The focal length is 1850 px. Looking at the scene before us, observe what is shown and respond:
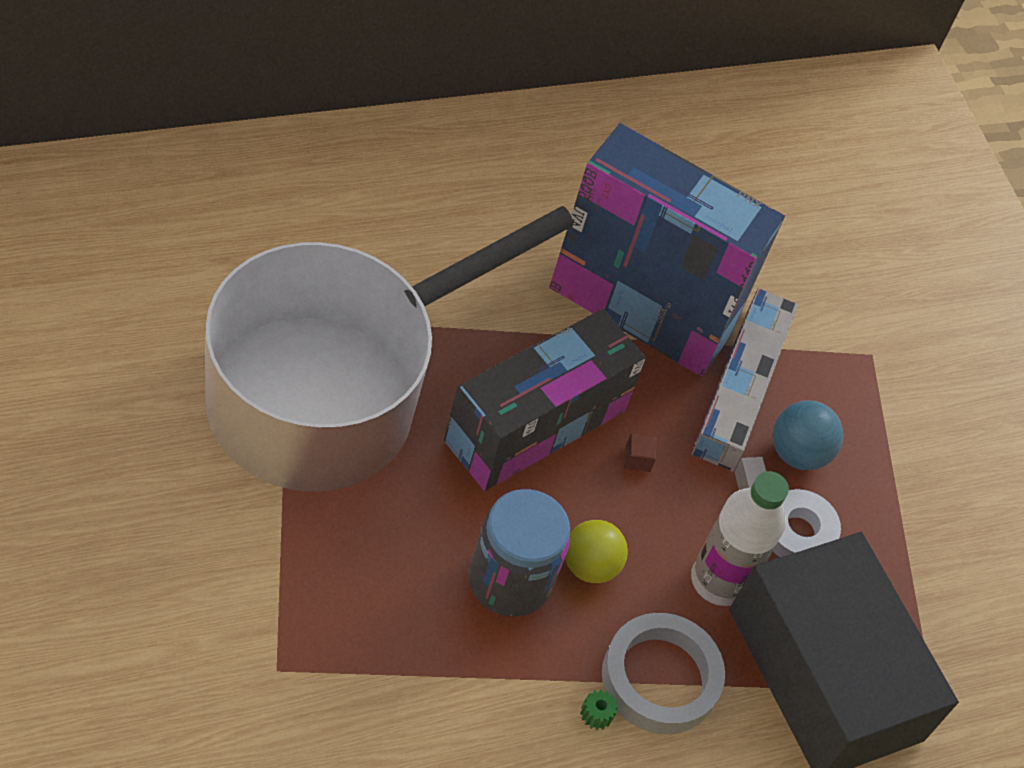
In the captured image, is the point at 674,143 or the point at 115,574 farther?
the point at 674,143

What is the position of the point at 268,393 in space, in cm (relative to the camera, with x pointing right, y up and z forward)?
(-22.7, -0.9, 172.5)

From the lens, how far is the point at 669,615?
164.2 cm

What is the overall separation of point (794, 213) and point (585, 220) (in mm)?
315

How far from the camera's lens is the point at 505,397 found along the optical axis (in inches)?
65.27

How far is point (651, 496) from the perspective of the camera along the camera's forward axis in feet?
5.700

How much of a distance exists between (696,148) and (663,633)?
1.948 ft

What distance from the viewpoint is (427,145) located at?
1932 millimetres

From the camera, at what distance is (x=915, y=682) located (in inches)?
61.97

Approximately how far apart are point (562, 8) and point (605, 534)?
587 millimetres

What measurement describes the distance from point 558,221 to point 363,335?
222 millimetres

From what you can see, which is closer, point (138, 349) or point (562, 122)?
point (138, 349)

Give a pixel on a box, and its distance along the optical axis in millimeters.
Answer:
[663,248], 1721 millimeters

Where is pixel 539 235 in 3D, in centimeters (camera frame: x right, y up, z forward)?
(2.6, 13.8, 171.4)

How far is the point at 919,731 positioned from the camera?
1.601 metres

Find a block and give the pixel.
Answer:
(640,452)

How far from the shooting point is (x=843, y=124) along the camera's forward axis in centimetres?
205.0

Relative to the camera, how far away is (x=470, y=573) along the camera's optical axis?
164.0 cm

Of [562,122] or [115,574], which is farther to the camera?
[562,122]
